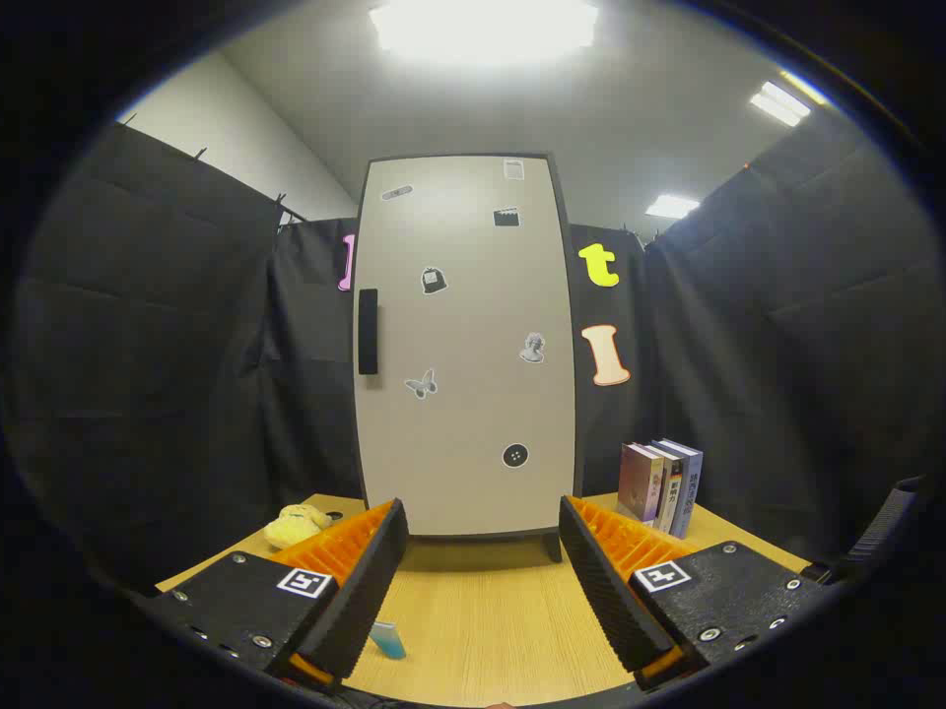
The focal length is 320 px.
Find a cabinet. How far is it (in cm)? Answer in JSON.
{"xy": [466, 344], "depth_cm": 50.3}
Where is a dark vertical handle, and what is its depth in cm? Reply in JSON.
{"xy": [369, 331], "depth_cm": 48.9}
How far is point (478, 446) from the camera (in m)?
0.504
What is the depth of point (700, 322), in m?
0.905
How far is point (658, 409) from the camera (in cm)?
114.8
